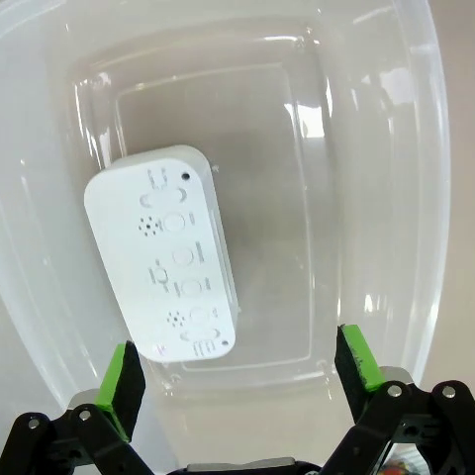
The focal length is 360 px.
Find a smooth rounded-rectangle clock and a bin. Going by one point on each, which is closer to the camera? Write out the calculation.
Smooth rounded-rectangle clock: pixel (162, 254), depth ≈ 20.2 cm
Bin: pixel (397, 198), depth ≈ 23.5 cm
Comparison: 20.2 < 23.5
Answer: smooth rounded-rectangle clock
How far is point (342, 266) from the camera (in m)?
0.259
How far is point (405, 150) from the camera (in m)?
0.220
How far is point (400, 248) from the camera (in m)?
0.250
